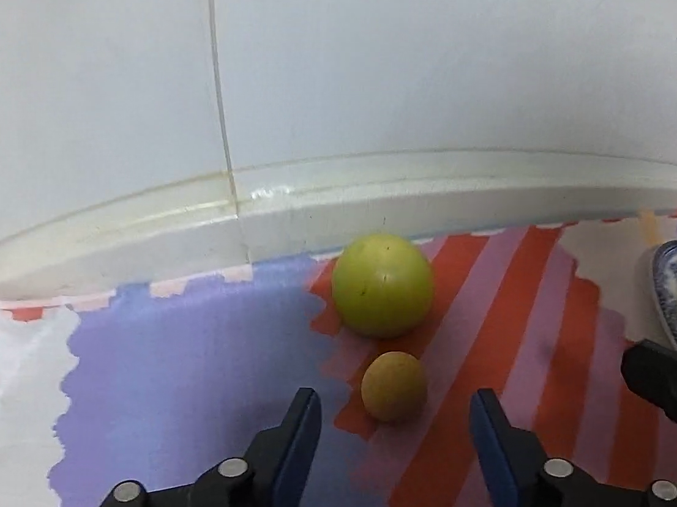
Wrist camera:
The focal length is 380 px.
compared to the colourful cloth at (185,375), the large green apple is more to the right in this shot.
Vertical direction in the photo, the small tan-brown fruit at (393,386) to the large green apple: up.
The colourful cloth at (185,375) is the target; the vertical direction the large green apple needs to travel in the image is down.
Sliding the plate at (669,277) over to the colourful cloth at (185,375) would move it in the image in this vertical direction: down.
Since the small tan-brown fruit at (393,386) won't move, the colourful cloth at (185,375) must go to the right in the image to meet it.
